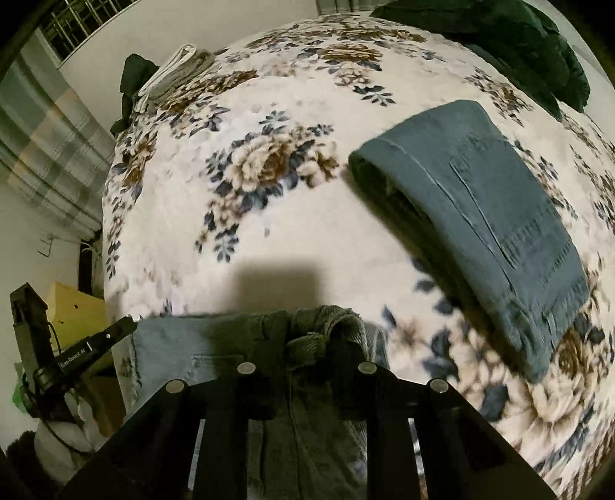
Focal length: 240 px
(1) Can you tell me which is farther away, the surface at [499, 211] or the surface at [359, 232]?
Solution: surface at [359, 232]
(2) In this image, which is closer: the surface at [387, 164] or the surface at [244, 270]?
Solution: surface at [387, 164]
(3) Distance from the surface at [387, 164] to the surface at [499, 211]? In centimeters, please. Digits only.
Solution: 11.5
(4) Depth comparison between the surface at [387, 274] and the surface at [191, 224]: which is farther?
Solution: surface at [191, 224]
